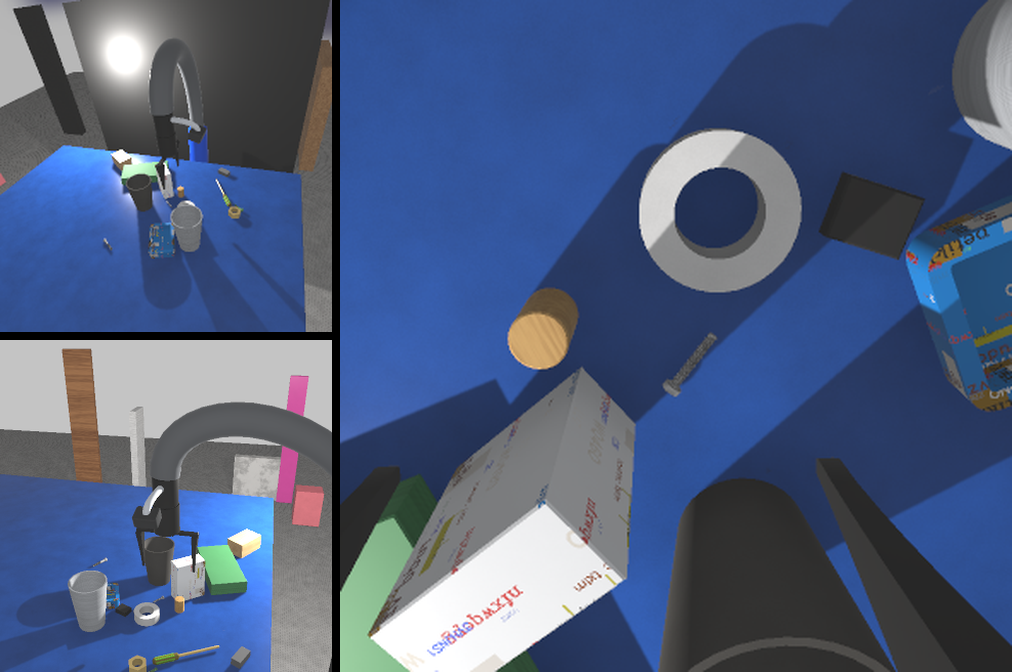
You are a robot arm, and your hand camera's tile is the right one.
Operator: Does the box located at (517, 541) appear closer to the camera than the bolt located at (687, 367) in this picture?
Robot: yes
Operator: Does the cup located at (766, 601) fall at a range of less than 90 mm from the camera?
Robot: no
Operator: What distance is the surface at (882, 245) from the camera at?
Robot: ~250 mm
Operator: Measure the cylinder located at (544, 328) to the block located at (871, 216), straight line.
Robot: ~123 mm
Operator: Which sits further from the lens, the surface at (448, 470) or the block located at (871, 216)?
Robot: the surface at (448, 470)
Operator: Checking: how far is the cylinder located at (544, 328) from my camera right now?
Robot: ~235 mm
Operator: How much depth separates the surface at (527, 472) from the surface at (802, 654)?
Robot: ~56 mm
